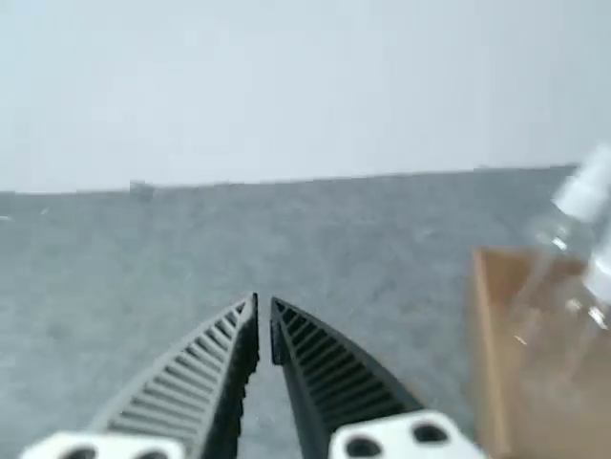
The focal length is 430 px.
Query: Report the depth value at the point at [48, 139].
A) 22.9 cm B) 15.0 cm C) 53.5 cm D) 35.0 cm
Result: C) 53.5 cm
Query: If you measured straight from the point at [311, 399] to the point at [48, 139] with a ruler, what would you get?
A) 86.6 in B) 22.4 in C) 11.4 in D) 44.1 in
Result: B) 22.4 in
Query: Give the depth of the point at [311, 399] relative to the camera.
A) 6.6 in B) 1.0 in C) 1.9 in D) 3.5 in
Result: D) 3.5 in
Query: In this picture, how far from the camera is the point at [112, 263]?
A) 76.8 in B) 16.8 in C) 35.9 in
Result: B) 16.8 in
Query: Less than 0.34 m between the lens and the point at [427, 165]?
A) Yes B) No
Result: B) No
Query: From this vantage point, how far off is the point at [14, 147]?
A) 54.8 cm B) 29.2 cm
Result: A) 54.8 cm
